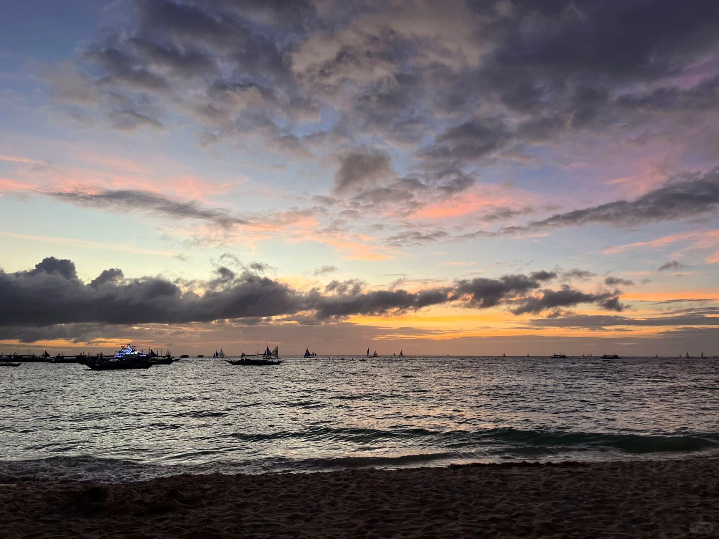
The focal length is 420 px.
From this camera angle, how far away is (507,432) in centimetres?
2805

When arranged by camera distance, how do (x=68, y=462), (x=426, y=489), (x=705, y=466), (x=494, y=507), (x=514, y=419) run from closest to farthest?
(x=494, y=507), (x=426, y=489), (x=705, y=466), (x=68, y=462), (x=514, y=419)

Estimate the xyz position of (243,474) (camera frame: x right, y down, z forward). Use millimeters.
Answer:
(-4922, 8692, 17766)

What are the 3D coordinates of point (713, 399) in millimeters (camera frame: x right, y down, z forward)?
(42815, 15709, 50719)

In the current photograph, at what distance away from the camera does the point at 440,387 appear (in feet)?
240

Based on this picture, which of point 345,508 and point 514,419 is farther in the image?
point 514,419

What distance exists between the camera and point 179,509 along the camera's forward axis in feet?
40.3

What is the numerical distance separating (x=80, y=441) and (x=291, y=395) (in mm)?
35923

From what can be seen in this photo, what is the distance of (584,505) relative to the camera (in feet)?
39.5

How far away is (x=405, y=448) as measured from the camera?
81.0ft

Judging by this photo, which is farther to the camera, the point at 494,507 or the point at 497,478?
the point at 497,478

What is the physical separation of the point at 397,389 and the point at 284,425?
1565 inches

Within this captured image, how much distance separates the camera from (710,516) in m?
10.8

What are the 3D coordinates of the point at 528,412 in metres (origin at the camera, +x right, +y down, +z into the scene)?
(15.43, 13.04, 38.28)

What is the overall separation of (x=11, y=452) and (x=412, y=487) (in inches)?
930

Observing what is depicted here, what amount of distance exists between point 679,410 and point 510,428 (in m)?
22.4

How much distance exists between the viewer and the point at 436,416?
118 ft

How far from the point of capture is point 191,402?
172 ft

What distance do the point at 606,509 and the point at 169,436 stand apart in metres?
26.5

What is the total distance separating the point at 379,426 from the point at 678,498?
70.6 feet

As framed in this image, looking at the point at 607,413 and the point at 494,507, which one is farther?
the point at 607,413

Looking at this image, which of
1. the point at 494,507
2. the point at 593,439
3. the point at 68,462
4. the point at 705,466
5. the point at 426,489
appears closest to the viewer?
the point at 494,507

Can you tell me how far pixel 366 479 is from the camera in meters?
16.1
